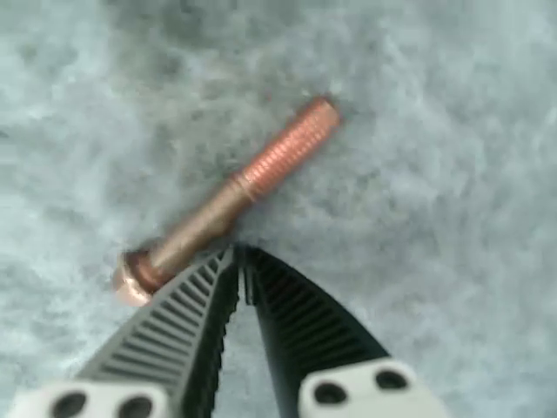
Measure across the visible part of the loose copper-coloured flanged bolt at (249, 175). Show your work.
Physical size ≈ 7.9 cm
Edges: (118, 292), (331, 103)
Apparent size = sqrt((331 - 118)^2 + (292 - 103)^2) = 285 px
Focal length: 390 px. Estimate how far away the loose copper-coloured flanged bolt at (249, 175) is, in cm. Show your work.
Distance from the camera = focal length * physical size / apparent size = 390 * 7.9 / 285 = 10.8 cm
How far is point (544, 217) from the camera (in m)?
0.116
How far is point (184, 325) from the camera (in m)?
0.092
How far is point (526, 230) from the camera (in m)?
0.118
